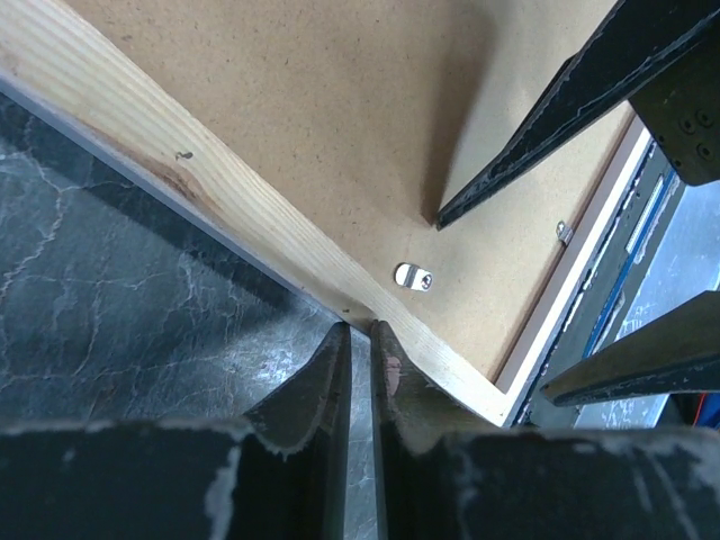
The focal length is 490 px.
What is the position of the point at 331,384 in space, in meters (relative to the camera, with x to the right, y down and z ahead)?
(-0.006, 0.022, 0.095)

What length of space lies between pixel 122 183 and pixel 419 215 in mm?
92

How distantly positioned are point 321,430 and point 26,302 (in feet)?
0.231

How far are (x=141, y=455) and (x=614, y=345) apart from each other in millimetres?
160

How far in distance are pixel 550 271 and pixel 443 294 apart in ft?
0.314

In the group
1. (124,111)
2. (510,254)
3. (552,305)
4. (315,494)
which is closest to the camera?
(315,494)

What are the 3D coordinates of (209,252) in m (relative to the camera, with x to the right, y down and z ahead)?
(-0.038, -0.004, 0.125)

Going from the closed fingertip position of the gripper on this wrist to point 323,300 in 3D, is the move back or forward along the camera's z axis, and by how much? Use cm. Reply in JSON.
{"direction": "back", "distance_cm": 1.9}

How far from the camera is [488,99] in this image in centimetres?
17.2

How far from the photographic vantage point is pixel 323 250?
0.415 feet

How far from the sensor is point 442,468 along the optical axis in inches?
1.38

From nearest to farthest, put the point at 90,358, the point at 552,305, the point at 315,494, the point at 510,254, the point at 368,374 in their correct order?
the point at 315,494
the point at 90,358
the point at 368,374
the point at 510,254
the point at 552,305

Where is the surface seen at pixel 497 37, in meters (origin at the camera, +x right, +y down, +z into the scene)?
(0.048, -0.080, 0.166)

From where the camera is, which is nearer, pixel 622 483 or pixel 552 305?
pixel 622 483

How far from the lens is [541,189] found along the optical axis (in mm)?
222

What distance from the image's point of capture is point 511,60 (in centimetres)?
17.6

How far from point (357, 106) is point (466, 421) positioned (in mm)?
90

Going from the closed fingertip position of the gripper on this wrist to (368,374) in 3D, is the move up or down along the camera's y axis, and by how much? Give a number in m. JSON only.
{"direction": "down", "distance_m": 0.021}

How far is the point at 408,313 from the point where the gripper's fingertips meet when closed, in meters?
0.024

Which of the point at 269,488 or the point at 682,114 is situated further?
the point at 682,114

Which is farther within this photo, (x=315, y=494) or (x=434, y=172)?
(x=434, y=172)

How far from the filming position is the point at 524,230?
22.2cm

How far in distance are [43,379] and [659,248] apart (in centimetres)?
47.5

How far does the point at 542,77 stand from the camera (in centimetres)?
19.4

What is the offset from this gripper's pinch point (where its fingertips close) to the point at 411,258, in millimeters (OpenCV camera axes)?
(18, -23, 19)

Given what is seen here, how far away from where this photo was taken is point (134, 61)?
9.2cm

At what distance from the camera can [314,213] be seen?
132 mm
